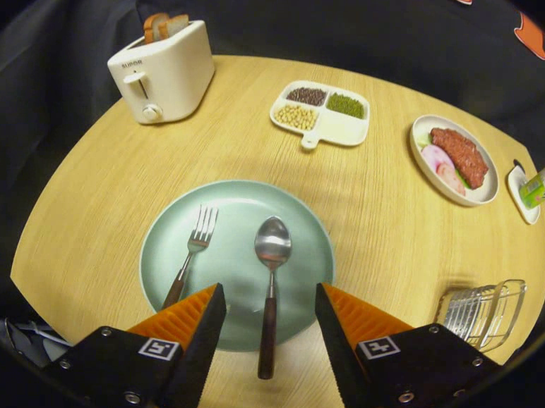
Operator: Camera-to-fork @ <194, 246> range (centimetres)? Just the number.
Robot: 25.6
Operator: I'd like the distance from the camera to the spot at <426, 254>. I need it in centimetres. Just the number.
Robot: 25.9
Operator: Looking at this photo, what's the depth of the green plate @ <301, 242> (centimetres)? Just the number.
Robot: 26.0
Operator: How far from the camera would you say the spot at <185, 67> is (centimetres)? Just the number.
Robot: 28.6
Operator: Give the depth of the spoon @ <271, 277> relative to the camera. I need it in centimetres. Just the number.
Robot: 24.3
